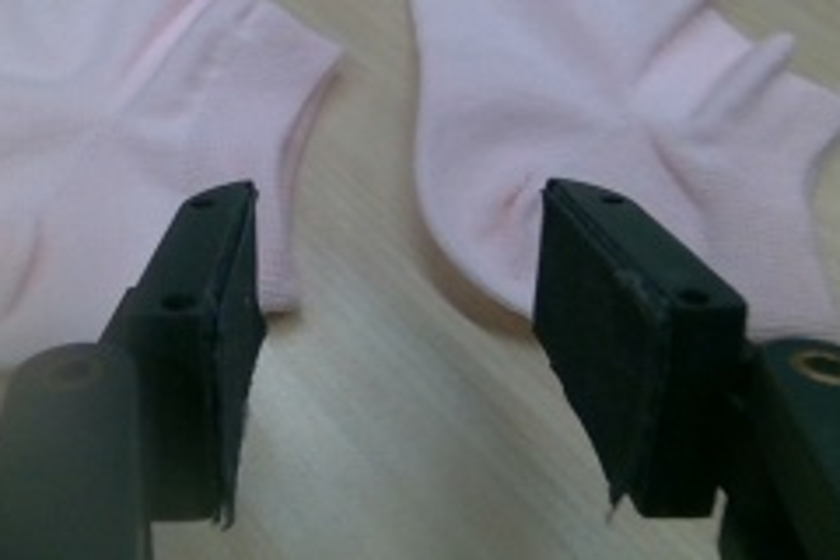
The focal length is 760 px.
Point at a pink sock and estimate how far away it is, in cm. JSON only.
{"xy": [593, 82], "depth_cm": 17.0}
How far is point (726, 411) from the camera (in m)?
0.070
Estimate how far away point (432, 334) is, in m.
0.133
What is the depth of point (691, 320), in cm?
6.9
